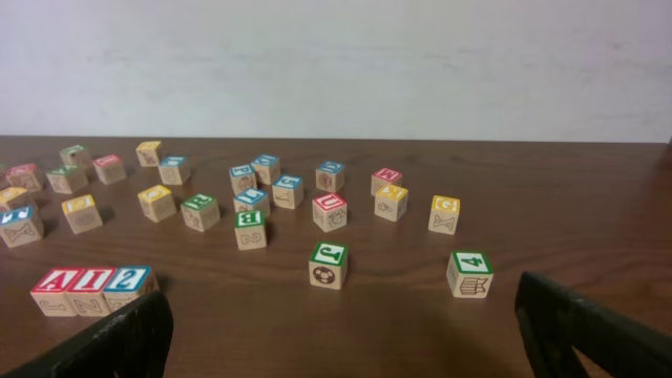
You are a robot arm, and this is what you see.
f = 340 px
Report the distance the cube located at 330,206 lies ahead of the fingertips along the gripper's heading. (Unit: inches) Round it.
=> approximately 11 inches
Report the distance the block located at 469,273 lies ahead of the fingertips along the gripper's heading. (Unit: inches) Round it.
=> approximately 7 inches
Left/right offset of the block located at 469,273 with respect to the end effector? (Unit: inches) Round it.
=> right 5 inches
